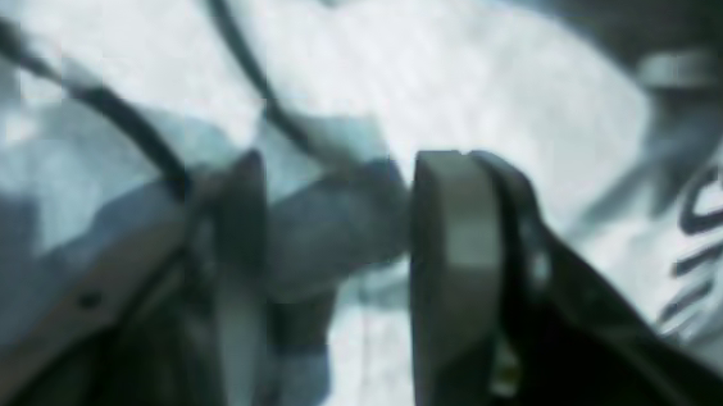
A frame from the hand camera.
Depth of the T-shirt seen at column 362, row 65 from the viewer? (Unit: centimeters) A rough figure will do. The depth is 17 centimeters.
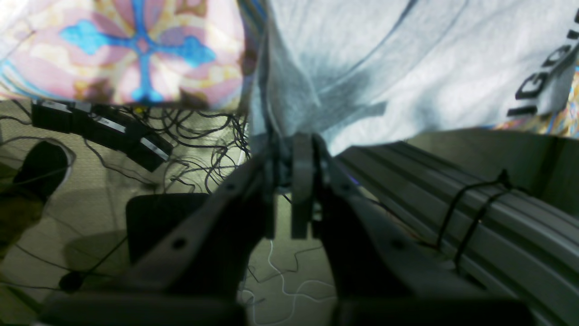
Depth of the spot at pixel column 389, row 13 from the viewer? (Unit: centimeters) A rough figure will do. The depth is 12 centimeters.
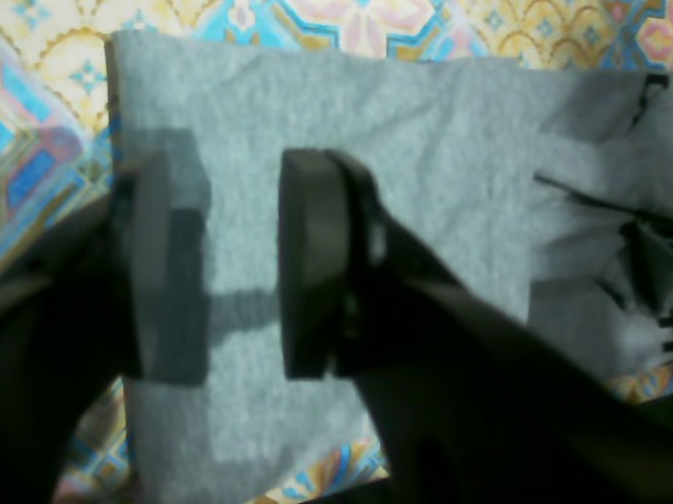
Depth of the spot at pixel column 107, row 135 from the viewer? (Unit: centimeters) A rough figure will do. The depth is 18 centimeters.
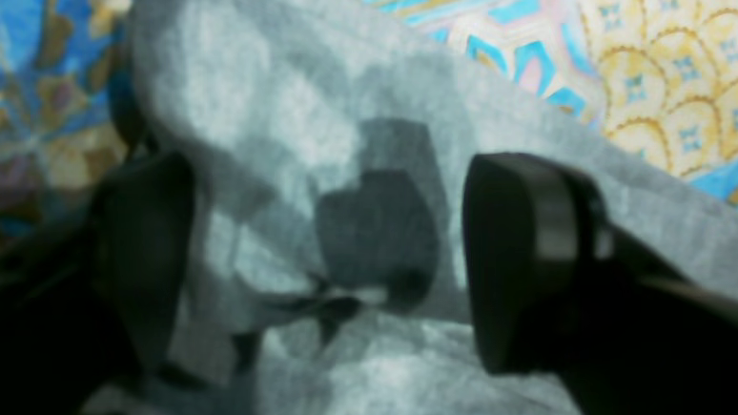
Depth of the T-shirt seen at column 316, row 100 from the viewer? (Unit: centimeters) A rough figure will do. The depth is 13 centimeters.
